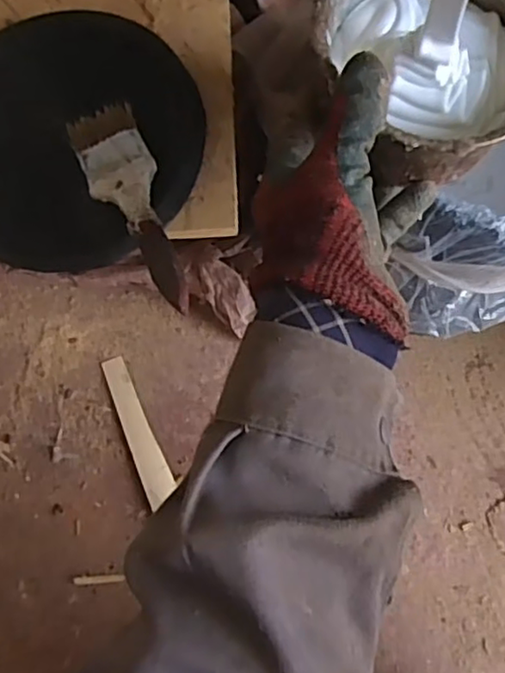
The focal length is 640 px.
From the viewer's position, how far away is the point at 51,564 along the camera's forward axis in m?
0.712

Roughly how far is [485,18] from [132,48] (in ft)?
0.893

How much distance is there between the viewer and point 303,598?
0.271m

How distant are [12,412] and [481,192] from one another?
21.92 inches

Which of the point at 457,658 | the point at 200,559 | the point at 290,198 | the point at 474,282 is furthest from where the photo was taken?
the point at 457,658

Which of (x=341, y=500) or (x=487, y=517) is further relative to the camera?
(x=487, y=517)

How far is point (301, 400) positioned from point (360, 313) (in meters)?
0.049

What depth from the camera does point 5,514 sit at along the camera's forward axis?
727 mm

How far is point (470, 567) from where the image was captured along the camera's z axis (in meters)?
0.693

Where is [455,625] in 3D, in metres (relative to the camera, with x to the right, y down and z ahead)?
(0.213, 0.301, 0.685)

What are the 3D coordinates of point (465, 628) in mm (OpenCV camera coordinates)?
(223, 304, 684)

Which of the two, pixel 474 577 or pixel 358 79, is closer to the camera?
pixel 358 79

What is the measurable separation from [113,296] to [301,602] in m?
0.549

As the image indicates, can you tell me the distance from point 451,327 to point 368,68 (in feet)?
0.873

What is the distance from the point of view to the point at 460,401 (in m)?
0.728

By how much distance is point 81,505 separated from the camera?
72.4cm

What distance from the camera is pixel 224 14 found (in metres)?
0.534

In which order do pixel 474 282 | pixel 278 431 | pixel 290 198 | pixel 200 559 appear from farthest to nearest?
pixel 474 282 → pixel 290 198 → pixel 278 431 → pixel 200 559

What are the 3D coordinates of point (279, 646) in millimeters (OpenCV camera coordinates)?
(10, 116, 249)

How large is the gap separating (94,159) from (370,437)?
296mm

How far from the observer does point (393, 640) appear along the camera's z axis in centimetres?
68.5

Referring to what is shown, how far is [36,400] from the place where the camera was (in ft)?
2.448

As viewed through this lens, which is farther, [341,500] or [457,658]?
[457,658]
